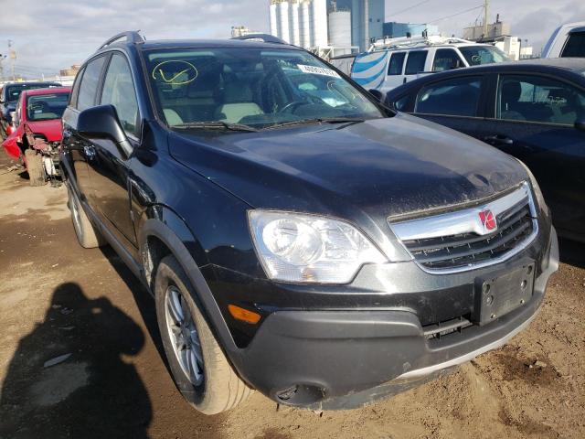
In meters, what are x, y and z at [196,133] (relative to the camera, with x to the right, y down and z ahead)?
(-0.50, -0.45, 2.54)

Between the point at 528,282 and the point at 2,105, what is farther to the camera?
the point at 2,105

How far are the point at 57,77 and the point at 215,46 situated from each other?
51127 millimetres

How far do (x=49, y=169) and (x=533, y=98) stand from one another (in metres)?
7.32

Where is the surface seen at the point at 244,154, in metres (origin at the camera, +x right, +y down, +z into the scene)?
(-0.22, -0.29, 2.19)

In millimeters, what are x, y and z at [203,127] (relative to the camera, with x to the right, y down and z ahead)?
(-480, -494, 2621)

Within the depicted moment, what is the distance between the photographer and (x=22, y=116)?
8.93 metres

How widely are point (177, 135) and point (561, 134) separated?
3.00 m

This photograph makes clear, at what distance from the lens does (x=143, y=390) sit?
2717 millimetres

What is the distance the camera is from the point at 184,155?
2314mm

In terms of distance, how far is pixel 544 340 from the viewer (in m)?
3.00

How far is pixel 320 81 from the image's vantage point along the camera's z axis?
135 inches

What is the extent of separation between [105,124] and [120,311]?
154 centimetres

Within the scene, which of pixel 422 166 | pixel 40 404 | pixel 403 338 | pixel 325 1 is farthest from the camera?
pixel 325 1

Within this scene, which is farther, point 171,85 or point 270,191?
point 171,85

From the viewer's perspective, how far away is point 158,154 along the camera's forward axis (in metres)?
2.47

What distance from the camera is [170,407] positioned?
2.58 m

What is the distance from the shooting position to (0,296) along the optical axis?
407 cm

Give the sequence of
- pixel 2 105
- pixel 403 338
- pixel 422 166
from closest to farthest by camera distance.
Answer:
pixel 403 338, pixel 422 166, pixel 2 105

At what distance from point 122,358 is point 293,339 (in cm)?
172

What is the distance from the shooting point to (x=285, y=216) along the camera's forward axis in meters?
1.83

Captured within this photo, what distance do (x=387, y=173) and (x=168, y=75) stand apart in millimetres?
1594

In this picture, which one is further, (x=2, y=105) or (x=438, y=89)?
(x=2, y=105)
